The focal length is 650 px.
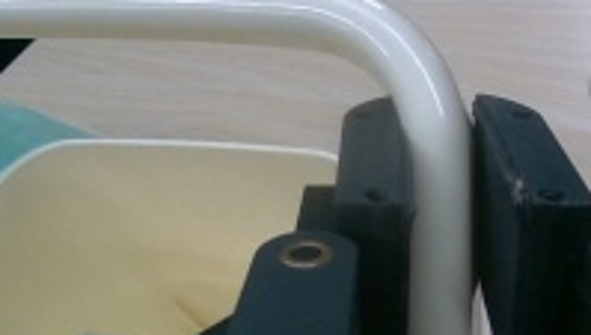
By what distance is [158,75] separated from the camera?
0.53m

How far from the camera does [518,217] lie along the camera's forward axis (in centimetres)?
7.3

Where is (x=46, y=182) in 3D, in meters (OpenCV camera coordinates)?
(-0.094, 0.005, 0.262)

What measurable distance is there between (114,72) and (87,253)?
0.31 m

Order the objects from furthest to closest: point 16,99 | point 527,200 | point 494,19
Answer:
point 16,99
point 494,19
point 527,200

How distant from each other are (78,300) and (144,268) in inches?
1.09

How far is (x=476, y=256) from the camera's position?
0.09 meters

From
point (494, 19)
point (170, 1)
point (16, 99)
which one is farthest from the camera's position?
point (16, 99)

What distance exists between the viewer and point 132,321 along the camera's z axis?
29.7 cm

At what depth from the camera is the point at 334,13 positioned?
4.13 inches

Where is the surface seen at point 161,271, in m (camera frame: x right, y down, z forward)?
(-0.056, 0.044, 0.291)

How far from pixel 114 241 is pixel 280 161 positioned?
0.323ft

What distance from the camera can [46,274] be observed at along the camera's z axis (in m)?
0.27

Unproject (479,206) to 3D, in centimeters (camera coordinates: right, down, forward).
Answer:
(2.7, 0.6, 9.2)

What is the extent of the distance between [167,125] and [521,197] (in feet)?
1.41

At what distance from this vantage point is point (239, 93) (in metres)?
0.48

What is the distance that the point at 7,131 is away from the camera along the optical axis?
318 millimetres

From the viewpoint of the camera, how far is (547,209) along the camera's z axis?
0.234 feet

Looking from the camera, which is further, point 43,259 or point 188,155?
point 43,259

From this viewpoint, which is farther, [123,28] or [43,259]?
[43,259]

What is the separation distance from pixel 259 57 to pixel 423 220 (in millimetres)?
417

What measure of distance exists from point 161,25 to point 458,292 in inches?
2.79

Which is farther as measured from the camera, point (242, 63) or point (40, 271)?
point (242, 63)
